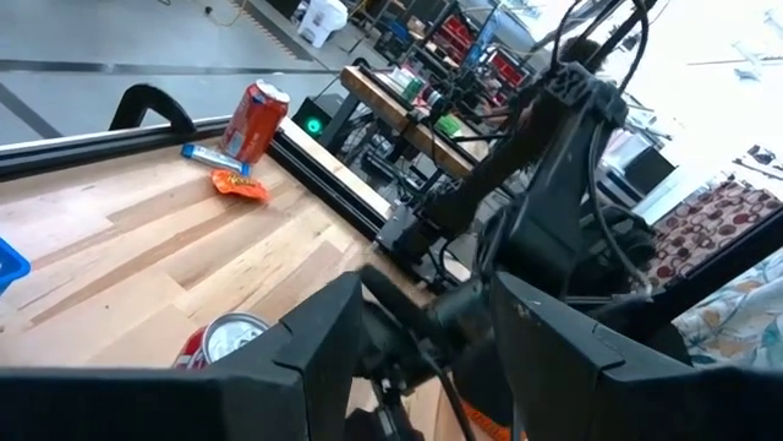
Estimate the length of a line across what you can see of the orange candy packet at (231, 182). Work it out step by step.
Real span ≈ 7.7 cm
Endpoints: (212, 178), (265, 190)
Span in pixels = √((265 - 212)² + (190 - 178)²) = 54 px
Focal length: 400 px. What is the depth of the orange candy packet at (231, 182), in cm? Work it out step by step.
Distance from the camera = focal length × real span / span in pixels = 400 × 7.7 / 54 = 57.0 cm
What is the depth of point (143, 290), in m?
0.371
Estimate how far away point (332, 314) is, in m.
0.077
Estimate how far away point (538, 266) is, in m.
0.318
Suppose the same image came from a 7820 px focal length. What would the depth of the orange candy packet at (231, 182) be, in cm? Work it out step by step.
Distance from the camera = focal length × real span / span in pixels = 7820 × 7.7 / 54 = 1115.1 cm
